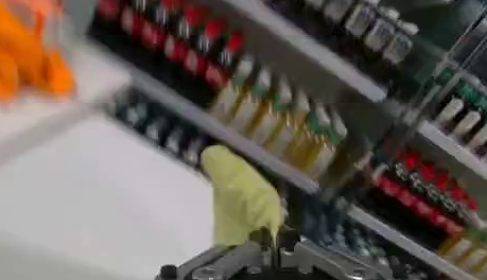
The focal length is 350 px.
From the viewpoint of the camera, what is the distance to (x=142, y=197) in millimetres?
478

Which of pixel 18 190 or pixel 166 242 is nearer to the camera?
pixel 18 190

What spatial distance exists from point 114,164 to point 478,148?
1170 mm

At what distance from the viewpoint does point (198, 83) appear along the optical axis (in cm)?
107.0

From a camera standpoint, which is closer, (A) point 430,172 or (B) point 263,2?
(B) point 263,2

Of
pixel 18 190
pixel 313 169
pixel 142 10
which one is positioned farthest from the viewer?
pixel 313 169

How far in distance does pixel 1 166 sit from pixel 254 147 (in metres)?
0.77

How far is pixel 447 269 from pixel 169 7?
4.204 ft

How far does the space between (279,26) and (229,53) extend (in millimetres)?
165

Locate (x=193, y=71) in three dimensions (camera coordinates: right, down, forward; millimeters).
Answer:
(-146, -202, 1045)

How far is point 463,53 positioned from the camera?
916 millimetres

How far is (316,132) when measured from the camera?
112.3cm

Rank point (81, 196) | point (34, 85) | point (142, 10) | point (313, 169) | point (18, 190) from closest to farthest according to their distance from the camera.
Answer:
point (18, 190) < point (81, 196) < point (34, 85) < point (142, 10) < point (313, 169)

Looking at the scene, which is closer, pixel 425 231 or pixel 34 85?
pixel 34 85

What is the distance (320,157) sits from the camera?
1.13 metres

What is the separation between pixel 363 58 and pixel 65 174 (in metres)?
0.92

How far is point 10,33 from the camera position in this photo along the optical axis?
1.791ft

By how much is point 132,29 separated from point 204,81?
0.25 meters

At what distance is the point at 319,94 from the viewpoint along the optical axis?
4.431 feet

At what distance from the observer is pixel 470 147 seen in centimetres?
114.3

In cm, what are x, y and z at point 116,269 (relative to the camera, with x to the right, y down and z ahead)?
(-13.1, 13.4, 35.8)

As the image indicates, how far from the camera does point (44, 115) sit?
511 mm

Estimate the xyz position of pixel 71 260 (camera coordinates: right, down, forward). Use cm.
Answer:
(-16.6, 11.7, 33.8)
